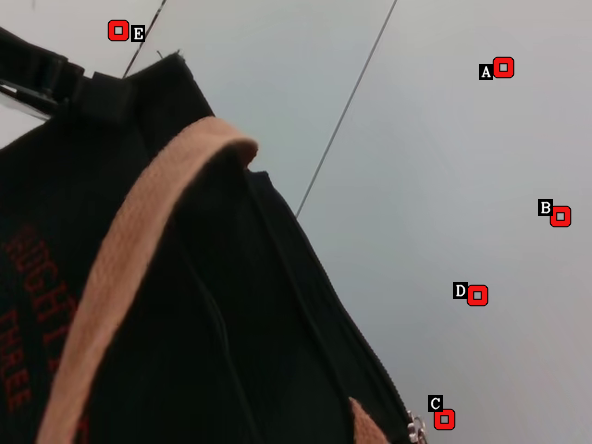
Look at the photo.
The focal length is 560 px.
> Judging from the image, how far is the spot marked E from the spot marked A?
The estimated distance from the spot marked A to the spot marked E is 50.3 centimetres.
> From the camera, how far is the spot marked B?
The photo places the spot marked B at a depth of 49.7 centimetres.
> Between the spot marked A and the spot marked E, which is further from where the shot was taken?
Measured from the camera, the farther of the spot marked E and the spot marked A is the spot marked E.
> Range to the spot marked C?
From the lens, the spot marked C is about 46.9 centimetres away.
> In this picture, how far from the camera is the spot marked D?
Relative to the camera, the spot marked D sits at a depth of 49.8 centimetres.
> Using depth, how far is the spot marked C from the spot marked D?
The distance from the spot marked C to the spot marked D is 11.0 centimetres.
